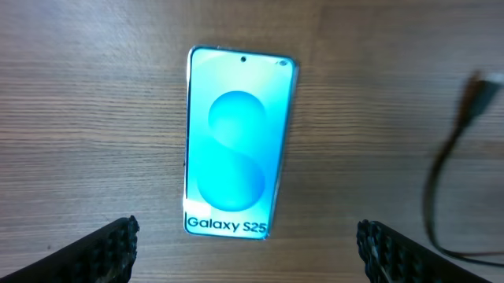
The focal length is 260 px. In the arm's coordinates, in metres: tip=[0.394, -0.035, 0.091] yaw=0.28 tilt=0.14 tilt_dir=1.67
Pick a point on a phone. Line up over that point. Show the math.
Phone: at (240, 82)
Spot straight below the gripper: (248, 150)
Error right in the picture ≈ -0.005 m
Error up in the picture ≈ 0.047 m
Picture right, in the arm's axes = (cos(yaw), sin(yaw)) = (cos(0.28), sin(0.28)) = (0.961, 0.276)
Picture up, in the arm's axes = (-sin(yaw), cos(yaw)) = (-0.276, 0.961)
Move = error right * picture right + error up * picture up = -0.005 * (0.961, 0.276) + 0.047 * (-0.276, 0.961) = (-0.018, 0.044) m
Target = tip + move = (0.394, -0.035) + (-0.018, 0.044) = (0.376, 0.009) m
Length of the move = sqrt((-0.018)^2 + 0.044^2) = 0.048 m
Lined up before the move (within 0.02 m)? 0.048 >= 0.02, so no
